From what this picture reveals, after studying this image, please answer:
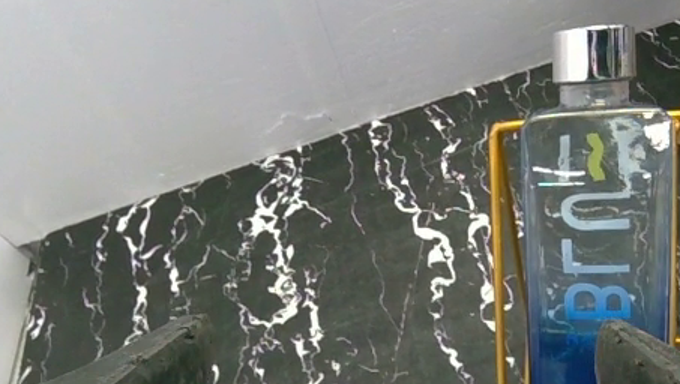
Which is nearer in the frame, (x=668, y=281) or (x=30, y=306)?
(x=668, y=281)

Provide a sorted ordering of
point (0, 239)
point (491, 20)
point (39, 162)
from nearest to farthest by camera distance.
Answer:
point (491, 20) < point (39, 162) < point (0, 239)

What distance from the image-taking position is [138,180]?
707 millimetres

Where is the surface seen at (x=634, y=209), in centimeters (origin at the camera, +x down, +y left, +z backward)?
(0.7, -12.4, -26.3)

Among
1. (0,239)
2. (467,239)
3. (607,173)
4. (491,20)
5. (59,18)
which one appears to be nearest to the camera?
(607,173)

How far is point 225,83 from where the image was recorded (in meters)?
0.647

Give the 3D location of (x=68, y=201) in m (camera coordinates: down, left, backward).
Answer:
(0.012, 0.282, -0.715)

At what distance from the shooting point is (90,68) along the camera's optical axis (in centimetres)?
62.3

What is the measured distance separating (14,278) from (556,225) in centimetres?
63.8

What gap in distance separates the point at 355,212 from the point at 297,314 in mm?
115

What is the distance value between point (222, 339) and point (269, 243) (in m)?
0.104

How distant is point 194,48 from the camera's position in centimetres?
62.2

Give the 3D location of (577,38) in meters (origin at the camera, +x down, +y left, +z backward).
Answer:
(-0.063, -0.098, -0.264)

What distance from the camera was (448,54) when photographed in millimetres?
655

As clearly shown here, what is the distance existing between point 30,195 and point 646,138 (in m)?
0.627

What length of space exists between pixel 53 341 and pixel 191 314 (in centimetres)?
13.8

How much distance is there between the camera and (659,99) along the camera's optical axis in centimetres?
58.8

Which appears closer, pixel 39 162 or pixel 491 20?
pixel 491 20

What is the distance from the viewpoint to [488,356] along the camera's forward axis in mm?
465

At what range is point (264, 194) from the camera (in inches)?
26.19

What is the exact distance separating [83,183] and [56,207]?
4.5 centimetres

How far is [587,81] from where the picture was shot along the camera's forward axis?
263 millimetres

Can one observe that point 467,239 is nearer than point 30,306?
Yes
